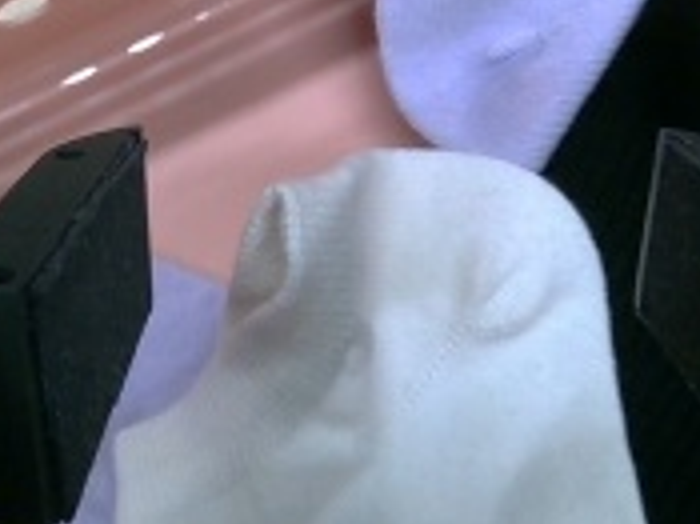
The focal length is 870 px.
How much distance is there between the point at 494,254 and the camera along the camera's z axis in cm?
13.7

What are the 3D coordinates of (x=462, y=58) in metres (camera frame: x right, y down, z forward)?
(0.018, -0.033, 0.140)

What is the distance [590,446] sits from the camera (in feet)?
0.46

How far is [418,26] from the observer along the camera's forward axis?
0.452ft

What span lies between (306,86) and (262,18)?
0.048ft

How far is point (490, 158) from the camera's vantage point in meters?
0.14

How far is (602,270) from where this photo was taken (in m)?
0.14

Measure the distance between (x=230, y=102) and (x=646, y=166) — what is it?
7.2 cm

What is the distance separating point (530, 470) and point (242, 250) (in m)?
0.06

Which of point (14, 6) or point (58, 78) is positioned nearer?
point (14, 6)

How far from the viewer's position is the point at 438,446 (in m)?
0.14

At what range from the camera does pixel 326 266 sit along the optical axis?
0.13 meters

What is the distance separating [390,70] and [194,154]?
38 mm

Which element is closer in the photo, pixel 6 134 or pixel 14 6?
pixel 14 6

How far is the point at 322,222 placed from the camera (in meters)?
0.13

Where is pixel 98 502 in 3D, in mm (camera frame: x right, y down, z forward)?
(-40, 38, 140)

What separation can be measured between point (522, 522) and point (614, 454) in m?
0.02

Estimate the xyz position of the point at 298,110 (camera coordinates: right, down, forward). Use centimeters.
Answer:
(-0.9, -2.7, 15.3)

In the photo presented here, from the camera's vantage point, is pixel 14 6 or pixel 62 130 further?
pixel 62 130

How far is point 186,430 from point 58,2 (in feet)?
0.22

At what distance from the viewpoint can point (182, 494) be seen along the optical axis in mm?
130
